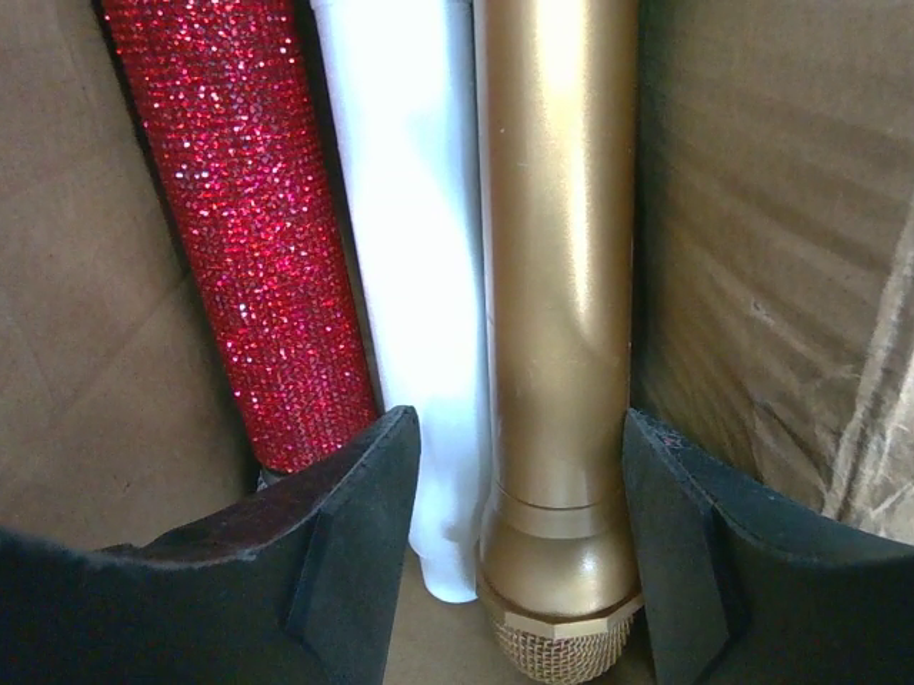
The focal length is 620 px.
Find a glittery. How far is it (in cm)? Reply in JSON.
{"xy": [207, 53], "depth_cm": 12.1}
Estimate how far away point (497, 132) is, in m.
0.116
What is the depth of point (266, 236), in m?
0.140
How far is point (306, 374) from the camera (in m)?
0.157
